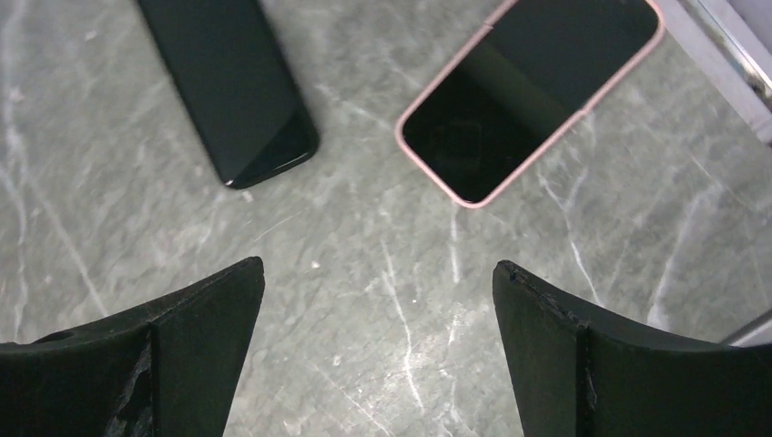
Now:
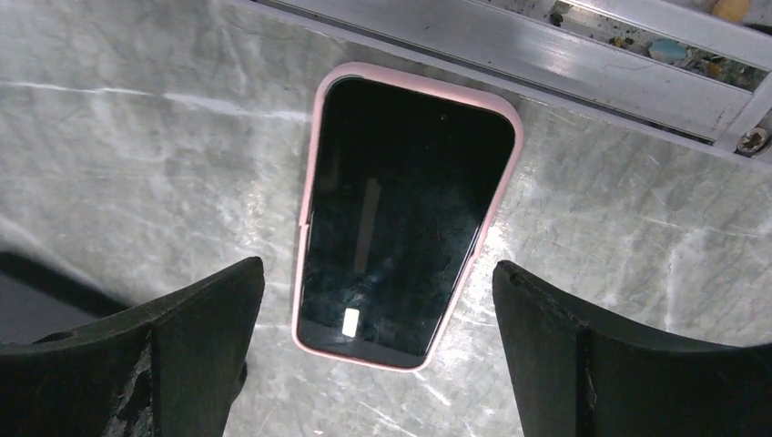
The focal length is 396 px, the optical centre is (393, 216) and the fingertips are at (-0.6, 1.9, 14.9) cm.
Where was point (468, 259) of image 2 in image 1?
[559, 130]
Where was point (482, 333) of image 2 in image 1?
[532, 209]
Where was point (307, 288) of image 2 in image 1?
[431, 97]
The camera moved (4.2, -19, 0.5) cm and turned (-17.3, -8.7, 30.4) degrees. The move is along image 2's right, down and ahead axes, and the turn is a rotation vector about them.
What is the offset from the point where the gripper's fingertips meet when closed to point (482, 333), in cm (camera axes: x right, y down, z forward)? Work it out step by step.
Match in image 1: (532, 209)
Lens distortion: small
Without the rotation = (532, 209) rotated by (17.3, 8.7, -30.4) degrees = (556, -14)
Parallax in y = -14 - 333 = -347 px
Pixels from centre = -14 - 216 = -230 px
Depth = (focal length * move down - pixels from centre * move ahead) / parallax = (396 * (-19) - (-230) * 0.5) / (-347) = (-7524 - (-115)) / (-347) = -7409 / (-347) = 21.4 cm
Right of the camera = (x - centre x) * depth / focal length = (482 - 393) * 21.4 / 396 = 4.8 cm
Down from the camera = (y - centre y) * depth / focal length = (333 - 216) * 21.4 / 396 = 6.3 cm
Offset = (right, down, depth) - fingertips = (4.8, 6.3, 21.4) - (-0.6, 1.9, 14.9) = (5.4, 4.4, 6.5) cm
If I closed now, would that point be between the fingertips? no
